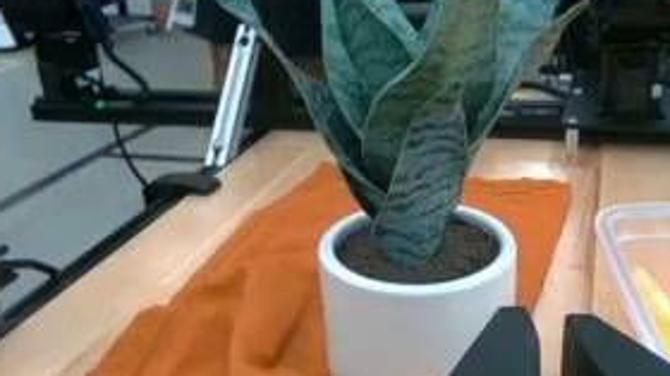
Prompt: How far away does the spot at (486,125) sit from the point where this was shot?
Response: 32.5 cm

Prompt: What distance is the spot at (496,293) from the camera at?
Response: 34.5 cm

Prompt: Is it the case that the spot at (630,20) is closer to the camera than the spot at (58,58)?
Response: yes

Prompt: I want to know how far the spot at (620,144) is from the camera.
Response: 70.1 cm

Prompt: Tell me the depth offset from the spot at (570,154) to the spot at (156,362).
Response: -27.2 cm

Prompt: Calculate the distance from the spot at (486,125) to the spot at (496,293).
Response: 7.7 cm

